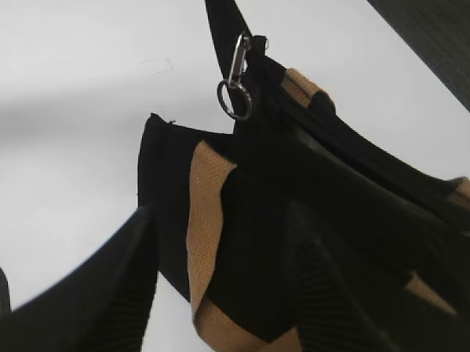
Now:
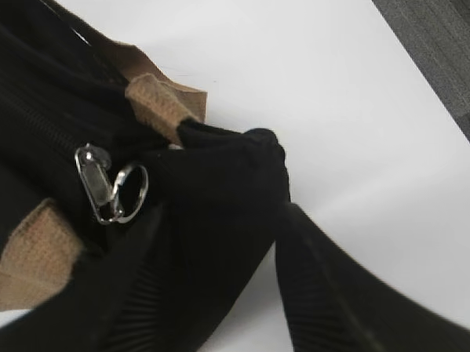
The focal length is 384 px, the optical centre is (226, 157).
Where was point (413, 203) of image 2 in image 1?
out of view
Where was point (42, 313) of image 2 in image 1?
on the gripper
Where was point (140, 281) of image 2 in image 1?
on the gripper
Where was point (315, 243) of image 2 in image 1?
on the gripper
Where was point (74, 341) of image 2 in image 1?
on the gripper
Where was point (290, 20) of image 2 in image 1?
[408, 118]
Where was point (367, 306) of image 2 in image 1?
on the gripper
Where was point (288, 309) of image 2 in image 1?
on the gripper
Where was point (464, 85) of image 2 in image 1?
out of view
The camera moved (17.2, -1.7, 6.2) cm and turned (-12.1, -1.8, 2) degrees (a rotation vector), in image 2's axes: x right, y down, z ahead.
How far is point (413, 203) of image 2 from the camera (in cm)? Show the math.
Match in image 1: out of view, so can't triangulate
Depth by eye ≈ 32.1 cm
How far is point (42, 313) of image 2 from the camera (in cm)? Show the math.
Match in image 1: it moves with the camera, so can't triangulate
Depth by eye ≈ 6.8 cm
